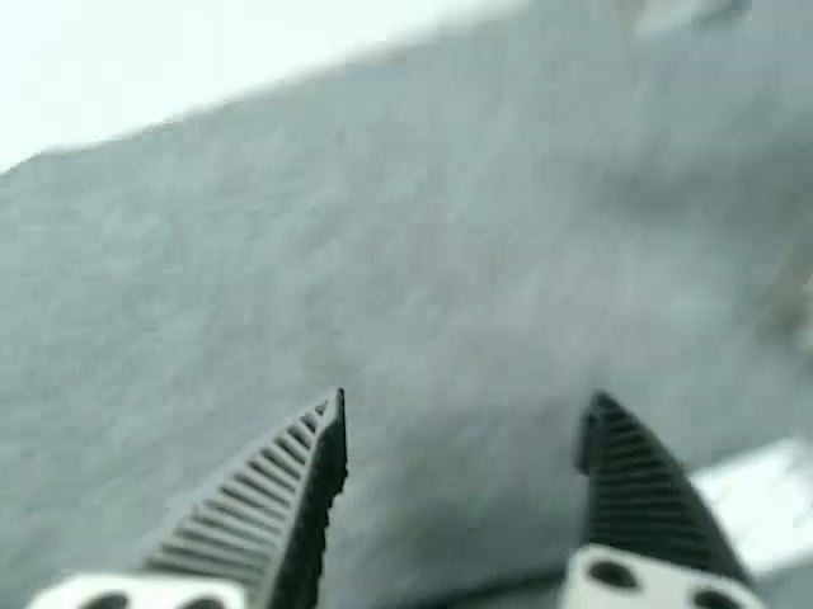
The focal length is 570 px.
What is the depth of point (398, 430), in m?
0.230
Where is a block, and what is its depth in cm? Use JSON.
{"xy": [764, 501], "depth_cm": 19.3}
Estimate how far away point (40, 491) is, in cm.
23.6
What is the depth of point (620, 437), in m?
0.108
